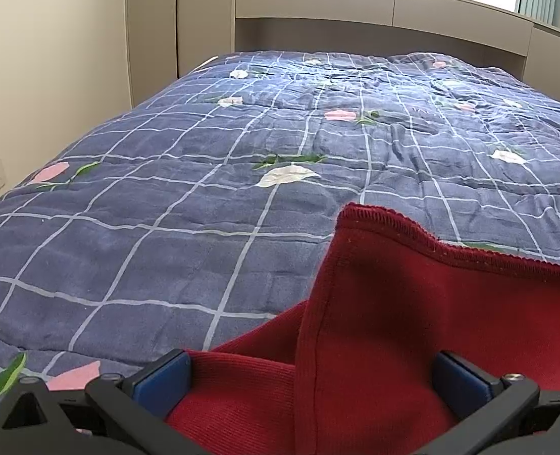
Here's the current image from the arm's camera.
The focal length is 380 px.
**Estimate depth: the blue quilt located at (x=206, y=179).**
30.2 cm

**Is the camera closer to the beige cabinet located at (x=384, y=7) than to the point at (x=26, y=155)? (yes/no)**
No

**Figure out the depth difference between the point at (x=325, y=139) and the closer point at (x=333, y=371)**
26.8 cm

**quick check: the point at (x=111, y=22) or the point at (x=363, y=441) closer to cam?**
The point at (x=363, y=441)

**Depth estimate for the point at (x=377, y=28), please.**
153.9 cm

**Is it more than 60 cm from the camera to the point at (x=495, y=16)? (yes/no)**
Yes

